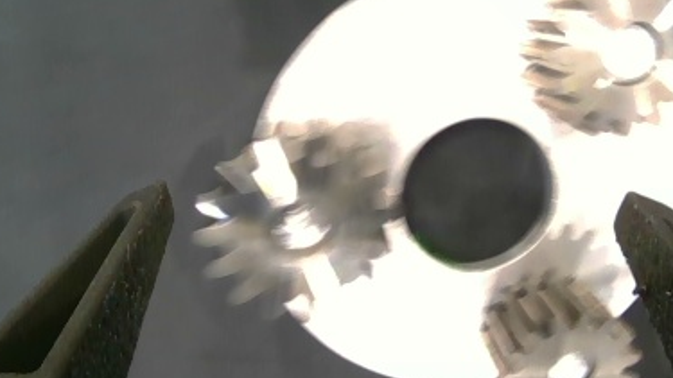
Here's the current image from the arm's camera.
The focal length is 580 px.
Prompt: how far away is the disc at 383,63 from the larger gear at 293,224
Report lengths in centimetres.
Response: Close to 5.7 centimetres.

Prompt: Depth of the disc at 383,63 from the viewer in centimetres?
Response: 17.0 centimetres from the camera.

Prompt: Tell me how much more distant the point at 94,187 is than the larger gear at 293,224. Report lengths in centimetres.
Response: Something like 3.7 centimetres.

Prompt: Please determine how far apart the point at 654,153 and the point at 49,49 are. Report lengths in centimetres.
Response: Estimated: 18.6 centimetres.

